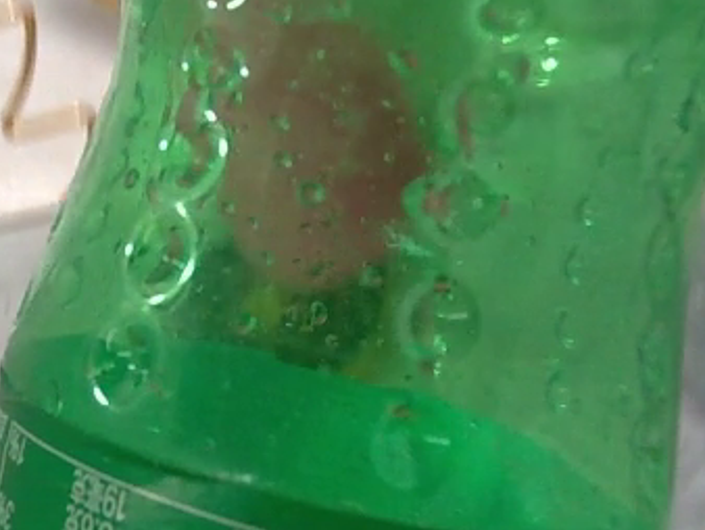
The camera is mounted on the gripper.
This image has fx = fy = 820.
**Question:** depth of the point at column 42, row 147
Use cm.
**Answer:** 60.2

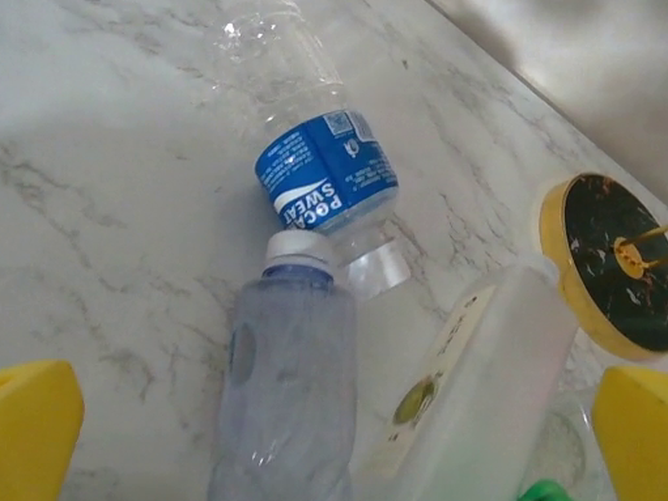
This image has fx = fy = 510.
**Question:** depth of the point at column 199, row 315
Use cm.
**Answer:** 24.1

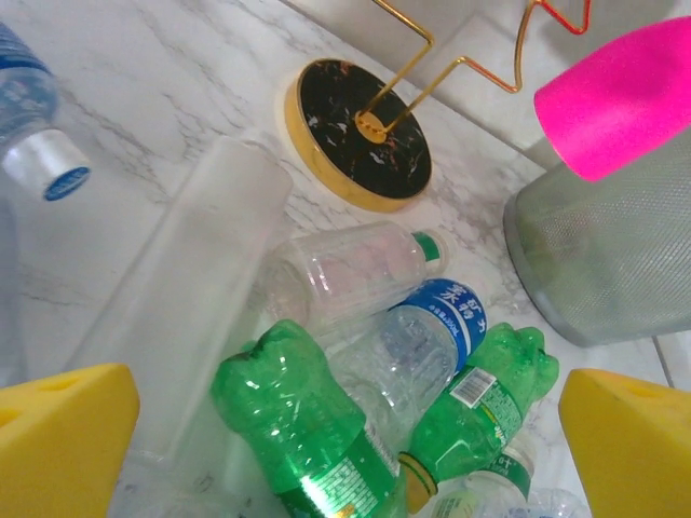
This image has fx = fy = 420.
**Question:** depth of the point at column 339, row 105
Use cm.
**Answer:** 37.2

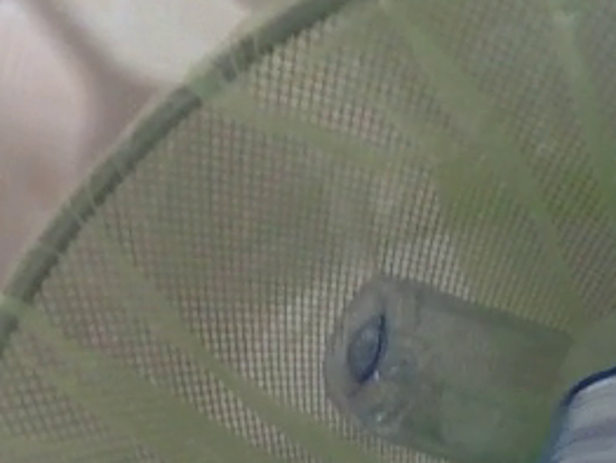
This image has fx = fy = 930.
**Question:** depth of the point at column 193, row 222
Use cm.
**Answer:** 27.2

